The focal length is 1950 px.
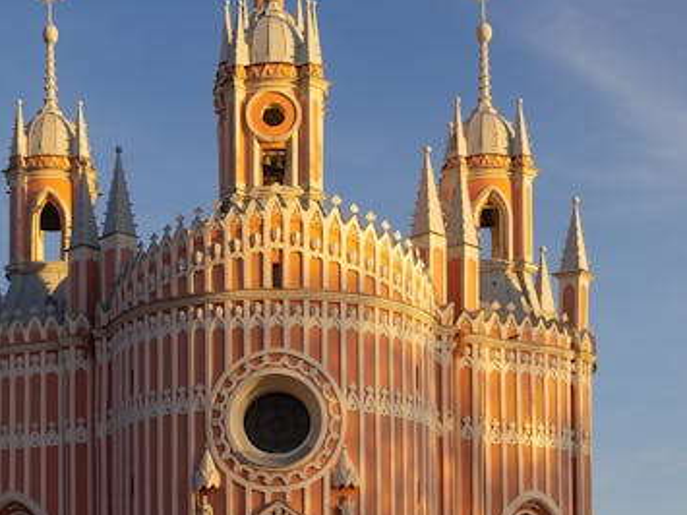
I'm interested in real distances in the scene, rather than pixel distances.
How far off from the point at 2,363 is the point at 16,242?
7.14 meters

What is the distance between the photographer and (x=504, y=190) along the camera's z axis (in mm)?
66017

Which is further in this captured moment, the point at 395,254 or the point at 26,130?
the point at 26,130

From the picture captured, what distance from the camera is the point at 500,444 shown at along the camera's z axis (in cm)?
5970

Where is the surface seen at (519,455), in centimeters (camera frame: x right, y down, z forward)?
(541, 609, 5993)

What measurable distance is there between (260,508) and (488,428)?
9.89 meters

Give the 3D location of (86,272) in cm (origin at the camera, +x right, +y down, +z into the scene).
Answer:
(-777, 43, 5854)

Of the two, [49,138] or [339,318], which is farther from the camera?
[49,138]

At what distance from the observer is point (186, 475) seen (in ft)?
174

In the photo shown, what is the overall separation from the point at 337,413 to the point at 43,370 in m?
10.5

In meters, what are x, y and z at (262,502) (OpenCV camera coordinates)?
(-2.20, 6.64, 52.60)

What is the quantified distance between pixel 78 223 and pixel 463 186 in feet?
41.9

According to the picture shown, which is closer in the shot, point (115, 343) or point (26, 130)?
point (115, 343)

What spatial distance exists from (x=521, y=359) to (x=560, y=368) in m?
1.79

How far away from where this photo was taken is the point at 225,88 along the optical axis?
194 feet

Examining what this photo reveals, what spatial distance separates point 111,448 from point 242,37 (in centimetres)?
1301

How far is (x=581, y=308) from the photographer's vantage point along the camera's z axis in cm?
6373

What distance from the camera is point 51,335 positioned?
5859 centimetres

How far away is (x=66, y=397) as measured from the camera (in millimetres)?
58157

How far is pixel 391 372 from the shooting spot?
179 ft

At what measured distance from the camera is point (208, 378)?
175 feet
